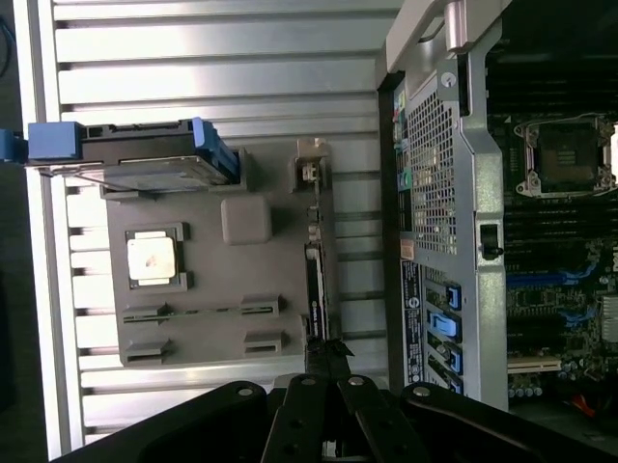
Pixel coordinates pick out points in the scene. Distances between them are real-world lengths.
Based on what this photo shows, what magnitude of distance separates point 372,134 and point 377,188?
0.05 m

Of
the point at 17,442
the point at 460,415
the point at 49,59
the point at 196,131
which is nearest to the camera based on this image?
the point at 460,415

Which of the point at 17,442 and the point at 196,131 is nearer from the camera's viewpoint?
the point at 196,131

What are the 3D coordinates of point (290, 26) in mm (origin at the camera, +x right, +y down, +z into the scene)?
(-18, -205, 370)

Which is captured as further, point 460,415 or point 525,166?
point 525,166

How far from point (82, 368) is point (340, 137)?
0.34m

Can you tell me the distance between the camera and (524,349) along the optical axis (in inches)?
14.43

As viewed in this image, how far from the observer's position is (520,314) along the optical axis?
14.45 inches

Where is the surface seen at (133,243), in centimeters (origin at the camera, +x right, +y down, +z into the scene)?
(-16.1, 0.7, 34.9)

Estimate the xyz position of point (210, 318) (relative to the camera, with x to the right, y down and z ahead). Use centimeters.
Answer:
(-9.4, 8.0, 36.8)

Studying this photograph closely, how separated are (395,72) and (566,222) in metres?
0.22

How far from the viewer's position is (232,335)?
370 mm

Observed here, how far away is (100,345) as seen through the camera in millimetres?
374

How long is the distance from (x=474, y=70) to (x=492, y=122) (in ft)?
0.51

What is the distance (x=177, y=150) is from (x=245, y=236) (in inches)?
2.48

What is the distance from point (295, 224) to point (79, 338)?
9.55 inches

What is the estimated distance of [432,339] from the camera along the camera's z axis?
357 millimetres

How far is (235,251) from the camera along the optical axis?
1.210 feet

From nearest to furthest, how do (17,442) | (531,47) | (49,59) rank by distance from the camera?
(531,47) → (49,59) → (17,442)

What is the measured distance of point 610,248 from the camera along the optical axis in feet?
1.21

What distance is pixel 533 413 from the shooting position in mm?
352

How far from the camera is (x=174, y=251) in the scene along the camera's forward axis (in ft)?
1.16

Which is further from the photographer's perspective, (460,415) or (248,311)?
(248,311)
